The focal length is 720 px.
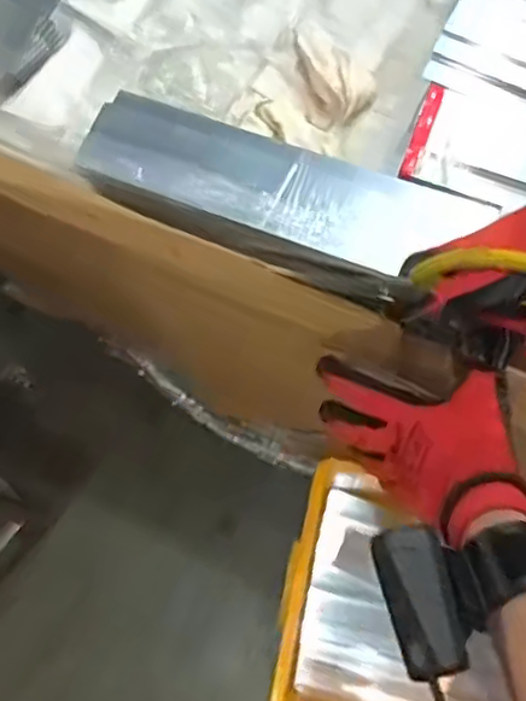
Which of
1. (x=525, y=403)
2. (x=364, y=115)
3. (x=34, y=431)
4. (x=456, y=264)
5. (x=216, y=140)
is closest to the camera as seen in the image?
(x=456, y=264)

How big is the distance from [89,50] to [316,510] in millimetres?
608

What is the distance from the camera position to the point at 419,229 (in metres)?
0.541

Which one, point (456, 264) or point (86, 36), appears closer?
point (456, 264)

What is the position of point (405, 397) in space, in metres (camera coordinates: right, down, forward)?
(0.094, 0.030, 0.481)

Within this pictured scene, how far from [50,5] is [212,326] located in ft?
1.138

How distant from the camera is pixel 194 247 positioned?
1.768ft

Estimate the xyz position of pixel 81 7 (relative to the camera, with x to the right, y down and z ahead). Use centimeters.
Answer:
(-18.0, -33.9, 68.5)

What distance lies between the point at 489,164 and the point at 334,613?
73.7cm

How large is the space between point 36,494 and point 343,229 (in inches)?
29.75

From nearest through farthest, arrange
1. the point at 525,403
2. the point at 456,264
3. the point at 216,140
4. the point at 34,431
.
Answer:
1. the point at 456,264
2. the point at 525,403
3. the point at 216,140
4. the point at 34,431

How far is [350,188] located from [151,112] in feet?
0.575

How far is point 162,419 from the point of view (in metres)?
1.196

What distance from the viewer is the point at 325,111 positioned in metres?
0.635

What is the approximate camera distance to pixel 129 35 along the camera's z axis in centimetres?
67.5

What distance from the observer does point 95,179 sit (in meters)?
0.561

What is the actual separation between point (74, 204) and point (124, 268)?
0.068 metres

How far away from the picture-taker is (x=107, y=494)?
3.775 feet

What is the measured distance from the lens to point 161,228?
544 millimetres

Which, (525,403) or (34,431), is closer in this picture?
(525,403)

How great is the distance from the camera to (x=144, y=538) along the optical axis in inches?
45.27

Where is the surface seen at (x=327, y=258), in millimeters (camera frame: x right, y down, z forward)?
(49, -69, 538)

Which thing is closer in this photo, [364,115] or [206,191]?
[206,191]
